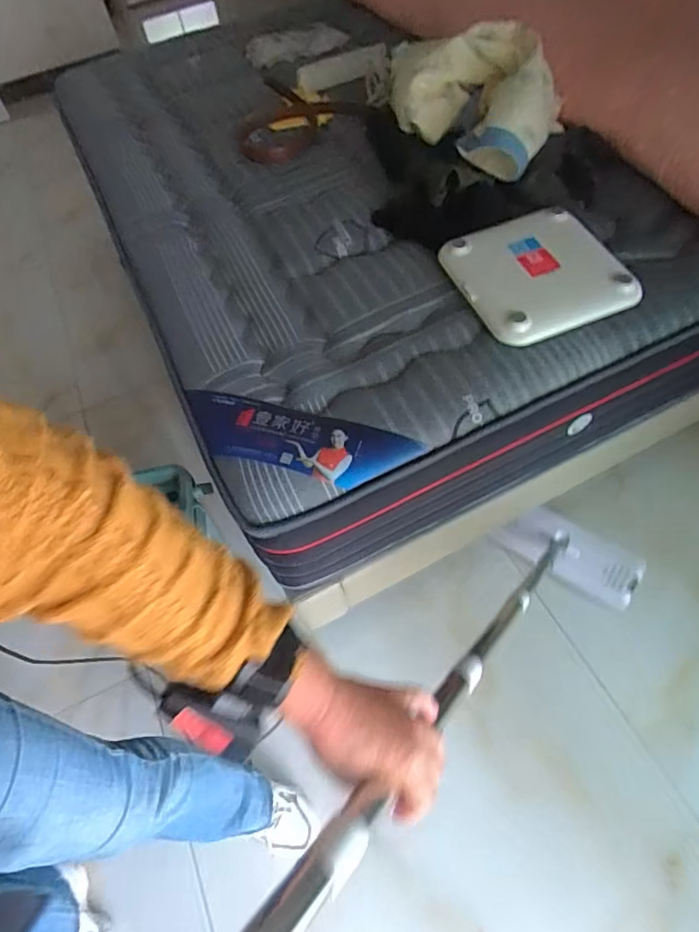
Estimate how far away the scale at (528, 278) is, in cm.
82.9
